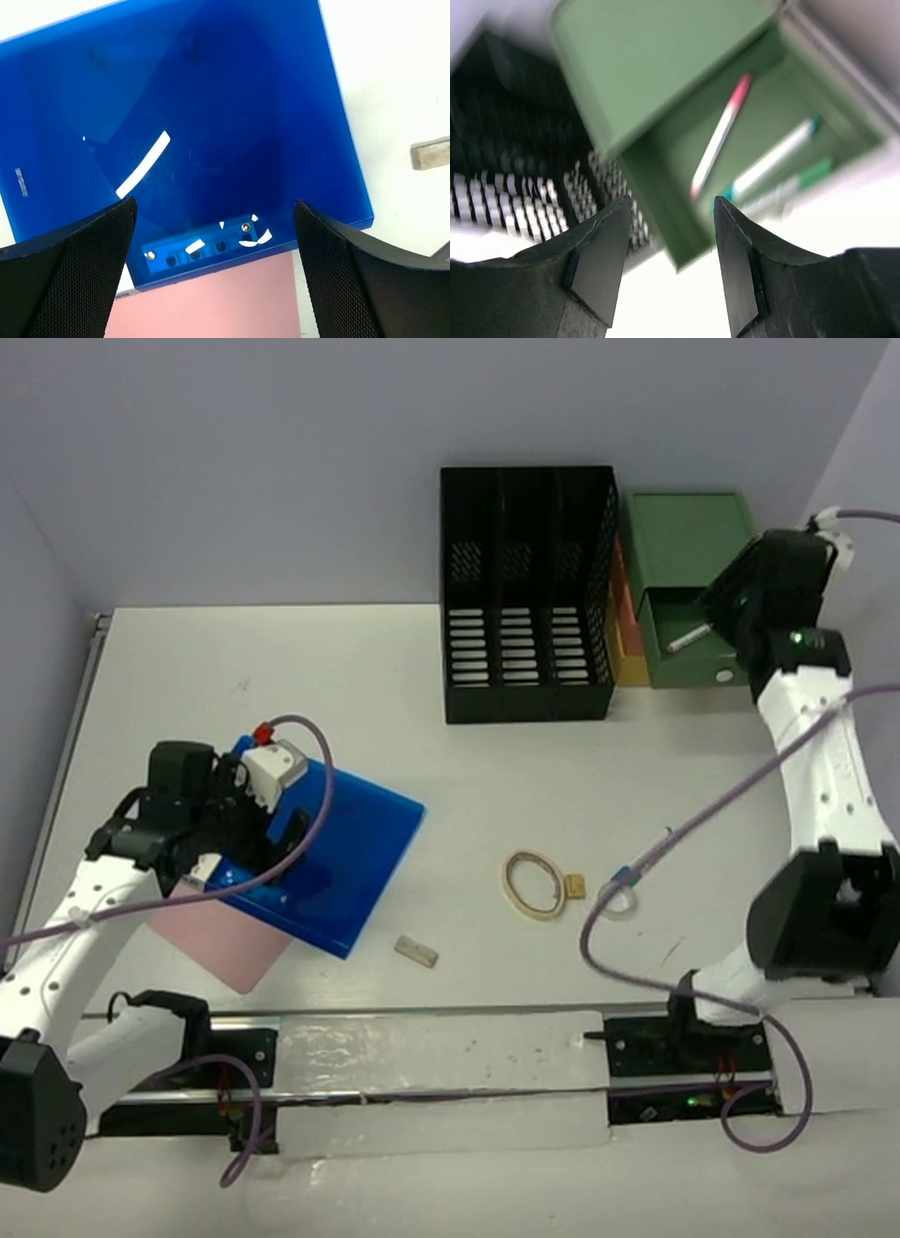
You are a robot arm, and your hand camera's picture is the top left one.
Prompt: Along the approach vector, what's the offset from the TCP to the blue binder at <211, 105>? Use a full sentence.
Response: The forward offset of the blue binder at <211, 105> from the gripper's fingertips along the tool axis is 11.2 cm.

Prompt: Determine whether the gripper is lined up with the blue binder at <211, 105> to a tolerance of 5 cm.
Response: yes

